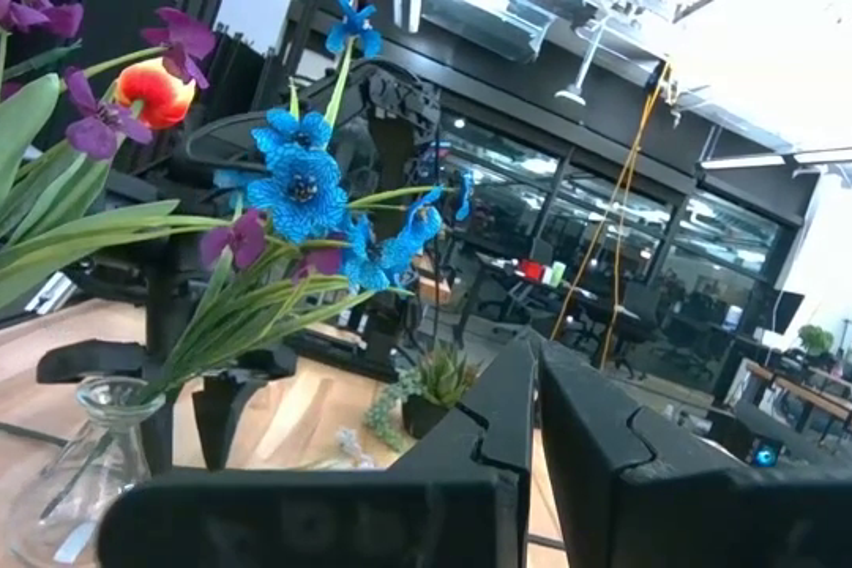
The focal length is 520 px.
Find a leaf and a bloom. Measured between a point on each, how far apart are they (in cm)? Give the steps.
Leaf: at (24, 111), depth ≈ 17.5 cm
Bloom: at (109, 120), depth ≈ 20.7 cm
Offset in the image plane ≈ 0.8 cm
Depth offset = 20.7 - 17.5 = 3.2 cm
Straight-line distance = √(offset in the image plane² + depth offset²) = √(0.8² + 3.2²) = 3.3 cm
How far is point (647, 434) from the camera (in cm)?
6.7
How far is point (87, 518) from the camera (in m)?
0.32
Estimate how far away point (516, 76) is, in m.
4.28
